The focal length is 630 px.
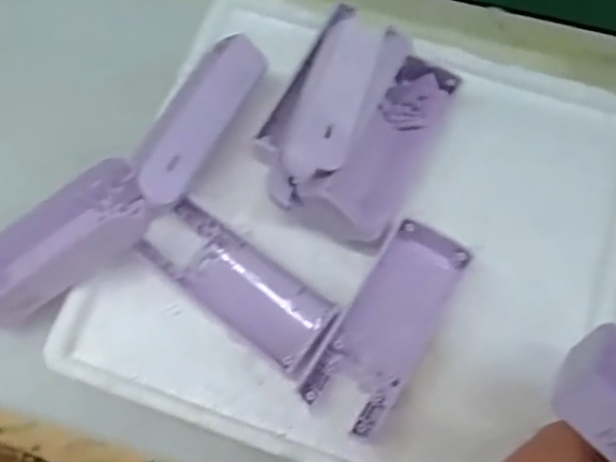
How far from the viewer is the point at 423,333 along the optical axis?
0.322 meters

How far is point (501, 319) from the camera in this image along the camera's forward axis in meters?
0.326

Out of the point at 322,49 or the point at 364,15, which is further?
the point at 364,15

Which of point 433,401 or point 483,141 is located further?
point 483,141

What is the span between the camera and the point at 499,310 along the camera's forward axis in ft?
1.078

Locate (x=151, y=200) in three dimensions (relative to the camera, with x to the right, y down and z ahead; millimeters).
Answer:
(-78, -15, 314)

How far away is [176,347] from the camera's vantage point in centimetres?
33.5

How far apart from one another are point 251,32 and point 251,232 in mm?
131

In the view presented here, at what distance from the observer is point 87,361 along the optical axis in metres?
0.331

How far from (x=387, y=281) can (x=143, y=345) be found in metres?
0.134

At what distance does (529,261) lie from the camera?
339 mm

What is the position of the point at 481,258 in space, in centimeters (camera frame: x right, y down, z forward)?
(9.4, 1.5, 33.9)

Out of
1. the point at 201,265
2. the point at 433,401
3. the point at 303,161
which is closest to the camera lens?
the point at 303,161

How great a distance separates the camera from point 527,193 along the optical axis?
35.0cm

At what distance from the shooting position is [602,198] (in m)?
0.344

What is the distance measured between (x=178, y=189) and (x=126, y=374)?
0.100 meters

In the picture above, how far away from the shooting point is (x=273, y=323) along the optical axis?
31.2cm

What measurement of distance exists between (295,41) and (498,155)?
0.460 feet

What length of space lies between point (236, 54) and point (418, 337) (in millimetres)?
180

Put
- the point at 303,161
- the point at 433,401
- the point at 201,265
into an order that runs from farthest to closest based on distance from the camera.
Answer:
the point at 201,265 > the point at 433,401 > the point at 303,161

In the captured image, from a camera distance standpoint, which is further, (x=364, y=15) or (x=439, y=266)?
(x=364, y=15)

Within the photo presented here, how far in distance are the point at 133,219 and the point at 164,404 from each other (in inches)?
3.71

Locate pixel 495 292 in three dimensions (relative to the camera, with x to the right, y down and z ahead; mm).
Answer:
(100, 33, 333)
